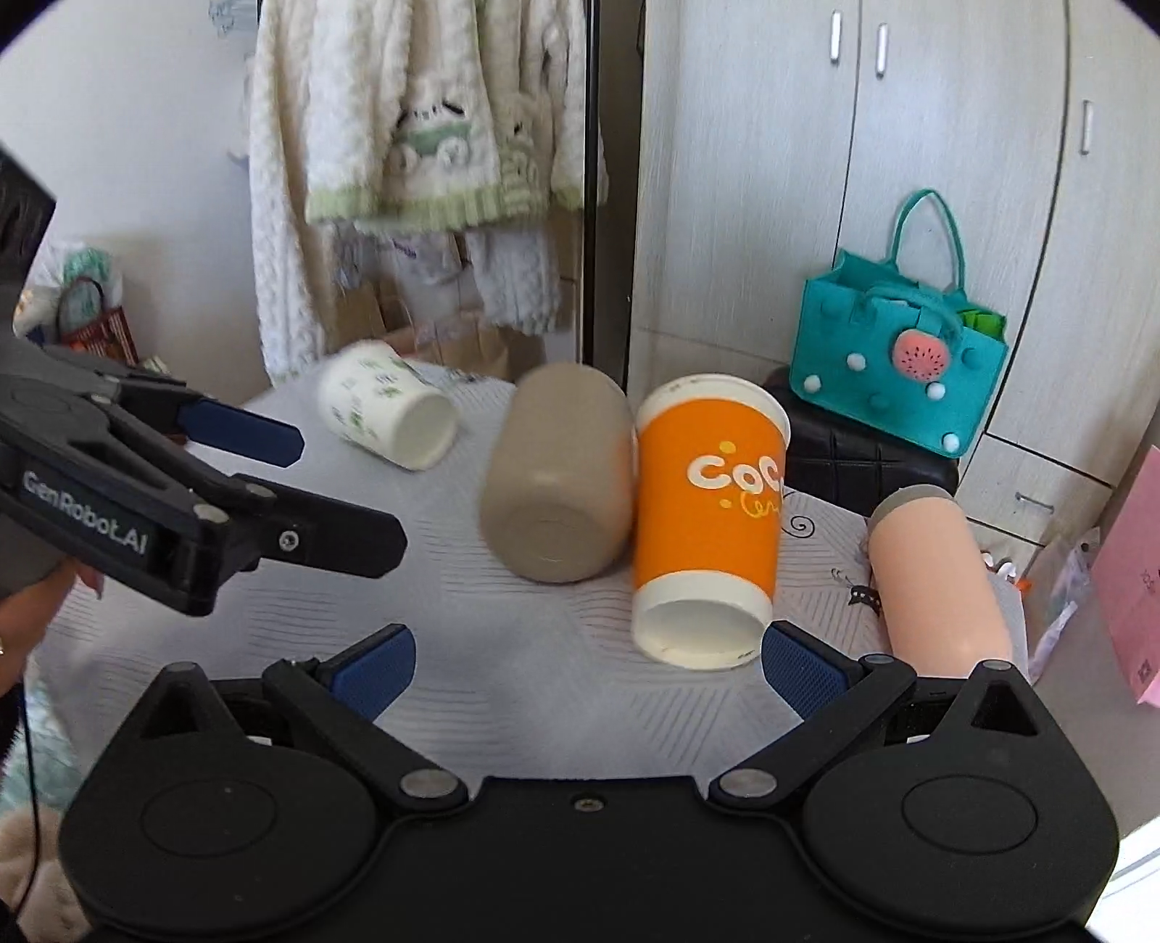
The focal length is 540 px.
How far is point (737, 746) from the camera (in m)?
0.21
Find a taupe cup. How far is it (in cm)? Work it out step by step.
Position in the image: (557, 489)
Edges: (489, 470), (633, 476)
Span in the image = √((633 - 489)² + (476 - 470)²) = 144 px
Actual span ≈ 6.8 cm
Distance from the camera = focal length × actual span / span in the image = 540 × 6.8 / 144 = 25.5 cm
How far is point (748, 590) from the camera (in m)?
0.20
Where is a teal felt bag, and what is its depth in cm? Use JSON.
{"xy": [900, 355], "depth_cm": 59.3}
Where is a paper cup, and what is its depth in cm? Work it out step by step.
Position in the image: (715, 437)
Edges: (638, 520), (780, 523)
Span in the image = √((780 - 638)² + (523 - 520)²) = 142 px
Actual span ≈ 6.5 cm
Distance from the camera = focal length × actual span / span in the image = 540 × 6.5 / 142 = 24.7 cm
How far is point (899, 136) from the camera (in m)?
0.58
